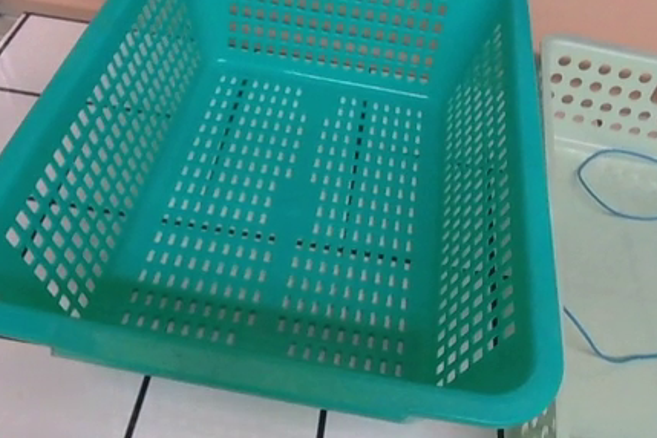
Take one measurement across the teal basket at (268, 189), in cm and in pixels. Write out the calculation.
Actual span: about 26.1 cm
Opposite edges: (32, 113), (549, 214)
Span in pixels = sqrt((549 - 32)^2 + (214 - 113)^2) = 527 px
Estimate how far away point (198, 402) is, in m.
0.33
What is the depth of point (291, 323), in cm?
36.0
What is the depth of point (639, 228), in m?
0.43
